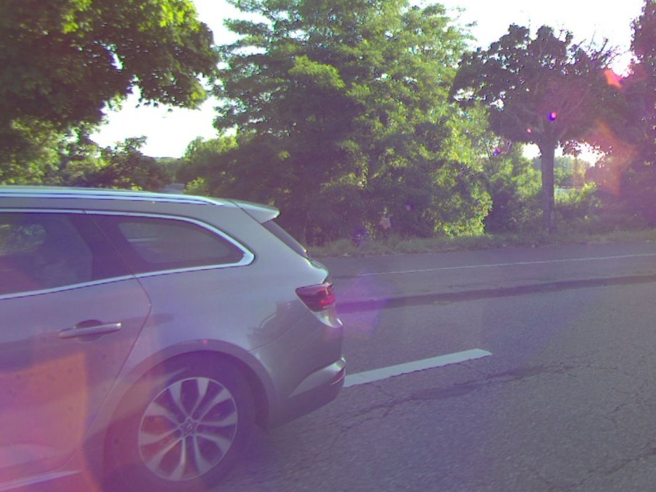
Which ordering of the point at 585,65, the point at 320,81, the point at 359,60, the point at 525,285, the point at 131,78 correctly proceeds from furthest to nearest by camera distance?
the point at 359,60
the point at 320,81
the point at 585,65
the point at 131,78
the point at 525,285

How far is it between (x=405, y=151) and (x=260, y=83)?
7916 millimetres

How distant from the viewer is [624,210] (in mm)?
27026

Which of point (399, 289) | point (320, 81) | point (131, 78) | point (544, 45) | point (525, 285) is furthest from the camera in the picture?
point (320, 81)

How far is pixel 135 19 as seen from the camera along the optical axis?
32.1ft

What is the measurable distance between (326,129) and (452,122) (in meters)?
8.45

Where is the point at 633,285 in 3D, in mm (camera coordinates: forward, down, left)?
(9409, 571, -4421)

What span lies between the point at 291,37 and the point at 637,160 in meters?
16.4

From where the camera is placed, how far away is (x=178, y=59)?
10853 mm

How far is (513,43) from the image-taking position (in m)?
15.4

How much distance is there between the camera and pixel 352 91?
24.9 metres

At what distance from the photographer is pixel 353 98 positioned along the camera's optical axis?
25045 millimetres

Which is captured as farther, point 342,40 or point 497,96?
point 342,40

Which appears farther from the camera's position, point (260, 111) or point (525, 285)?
point (260, 111)

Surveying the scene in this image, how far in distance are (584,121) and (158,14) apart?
9010mm

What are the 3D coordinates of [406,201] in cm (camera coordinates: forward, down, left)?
(2845, -180, -333)

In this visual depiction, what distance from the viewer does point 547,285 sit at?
940cm

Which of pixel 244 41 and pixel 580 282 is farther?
pixel 244 41

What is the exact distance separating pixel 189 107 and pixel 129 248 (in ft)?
24.1

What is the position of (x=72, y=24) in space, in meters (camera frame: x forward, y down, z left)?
(9.33, -2.82, 3.32)

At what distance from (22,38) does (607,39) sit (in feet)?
35.0

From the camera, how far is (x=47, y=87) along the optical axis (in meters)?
9.55

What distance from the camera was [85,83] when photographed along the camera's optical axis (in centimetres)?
1014
